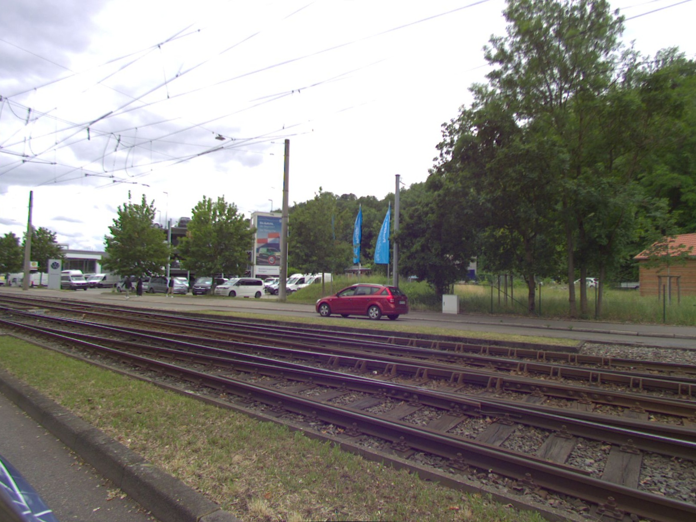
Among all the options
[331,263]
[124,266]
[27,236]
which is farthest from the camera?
[27,236]

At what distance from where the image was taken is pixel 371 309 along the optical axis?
18157mm

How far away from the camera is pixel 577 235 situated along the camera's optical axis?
19171 millimetres

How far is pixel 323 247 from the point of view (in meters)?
28.8

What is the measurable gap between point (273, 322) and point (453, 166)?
1264 cm

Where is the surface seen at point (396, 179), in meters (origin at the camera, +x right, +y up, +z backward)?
(2.84, 4.68, -25.55)

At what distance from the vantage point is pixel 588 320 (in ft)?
61.8

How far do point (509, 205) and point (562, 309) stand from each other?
5.68 metres

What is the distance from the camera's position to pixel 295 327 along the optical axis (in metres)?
14.2

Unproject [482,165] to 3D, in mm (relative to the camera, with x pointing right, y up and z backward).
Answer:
(6155, 4219, -19772)

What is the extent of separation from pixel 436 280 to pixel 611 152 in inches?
416

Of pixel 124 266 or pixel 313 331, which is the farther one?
pixel 124 266

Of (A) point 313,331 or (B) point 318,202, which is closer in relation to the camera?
(A) point 313,331

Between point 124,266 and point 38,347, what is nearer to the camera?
point 38,347

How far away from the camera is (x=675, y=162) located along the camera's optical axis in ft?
156

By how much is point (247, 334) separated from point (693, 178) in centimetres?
5572

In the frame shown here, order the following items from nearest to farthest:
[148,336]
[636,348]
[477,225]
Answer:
[636,348], [148,336], [477,225]

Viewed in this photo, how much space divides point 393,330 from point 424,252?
454 inches

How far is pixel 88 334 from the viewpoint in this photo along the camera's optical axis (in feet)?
39.8

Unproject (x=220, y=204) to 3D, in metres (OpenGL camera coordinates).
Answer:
(-10.80, 4.66, -36.98)

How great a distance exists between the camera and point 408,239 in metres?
24.4

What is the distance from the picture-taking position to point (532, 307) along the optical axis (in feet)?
68.1

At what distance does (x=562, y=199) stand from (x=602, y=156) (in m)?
2.39
